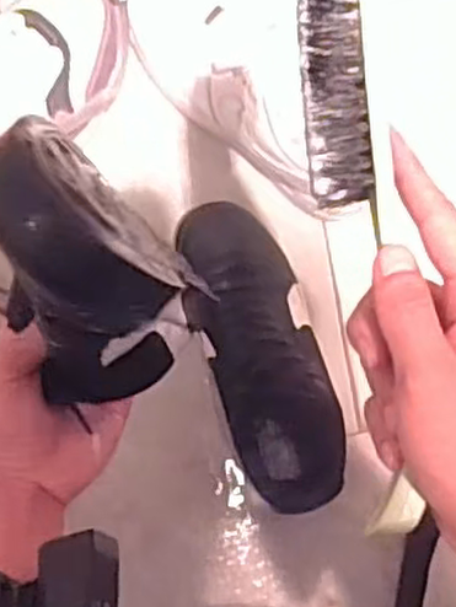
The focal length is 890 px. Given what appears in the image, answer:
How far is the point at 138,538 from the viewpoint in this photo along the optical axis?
72.3 centimetres

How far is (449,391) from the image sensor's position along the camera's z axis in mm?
309

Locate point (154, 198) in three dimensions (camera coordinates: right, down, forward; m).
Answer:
(-0.062, -0.086, 0.764)

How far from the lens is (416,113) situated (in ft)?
3.484

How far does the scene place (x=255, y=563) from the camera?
0.736 meters

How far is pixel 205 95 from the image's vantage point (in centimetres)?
73.3

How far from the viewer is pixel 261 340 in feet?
2.284

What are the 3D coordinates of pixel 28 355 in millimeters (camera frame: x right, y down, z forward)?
(-102, 28, 458)

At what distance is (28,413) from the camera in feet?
1.490

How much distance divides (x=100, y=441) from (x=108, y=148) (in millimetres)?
359

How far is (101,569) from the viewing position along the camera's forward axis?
15.33 inches

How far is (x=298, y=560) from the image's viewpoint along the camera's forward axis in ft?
2.424

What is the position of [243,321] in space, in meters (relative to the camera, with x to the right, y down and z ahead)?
(0.013, 0.015, 0.693)
